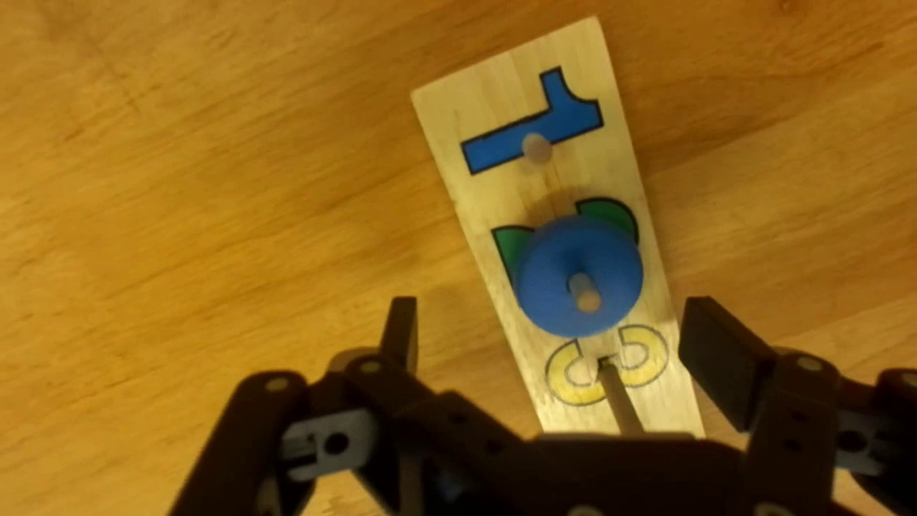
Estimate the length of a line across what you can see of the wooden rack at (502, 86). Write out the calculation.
True size ≈ 5.8 cm
Edges: (480, 272), (653, 225)
Size in the image = √((653 - 480)² + (272 - 225)²) = 179 px
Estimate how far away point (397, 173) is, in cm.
16.5
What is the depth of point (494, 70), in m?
0.15
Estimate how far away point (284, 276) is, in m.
0.18
